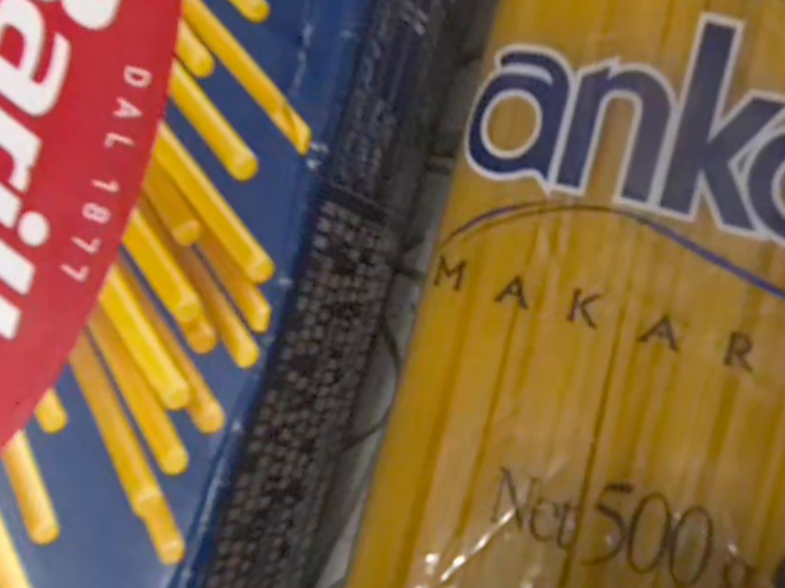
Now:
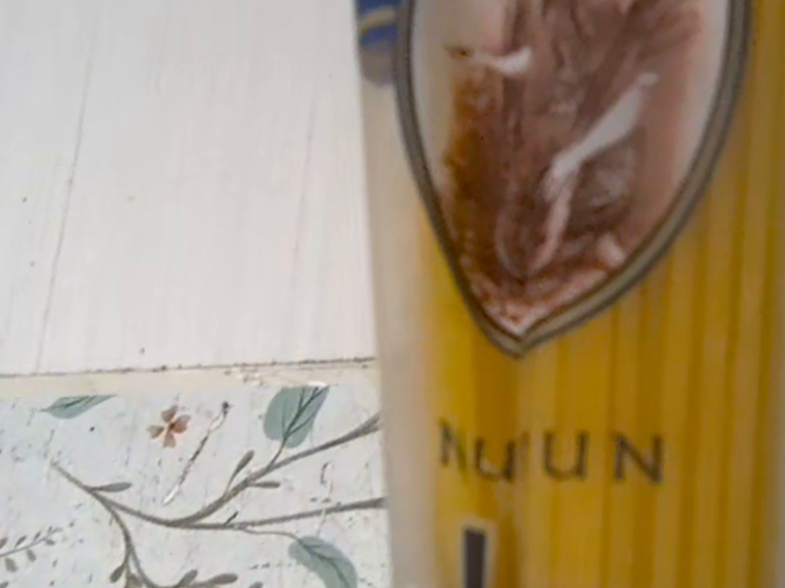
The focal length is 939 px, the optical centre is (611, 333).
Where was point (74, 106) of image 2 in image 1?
out of view
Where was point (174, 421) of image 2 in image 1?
out of view
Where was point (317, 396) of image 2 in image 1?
out of view
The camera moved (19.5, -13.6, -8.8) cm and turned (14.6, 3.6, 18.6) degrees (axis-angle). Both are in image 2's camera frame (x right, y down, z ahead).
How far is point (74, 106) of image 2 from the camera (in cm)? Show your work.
Same point in image 1: out of view, so can't triangulate
Depth by eye ≈ 20.8 cm
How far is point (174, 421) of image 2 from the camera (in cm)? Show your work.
Same point in image 1: out of view, so can't triangulate
Depth by eye ≈ 25.4 cm
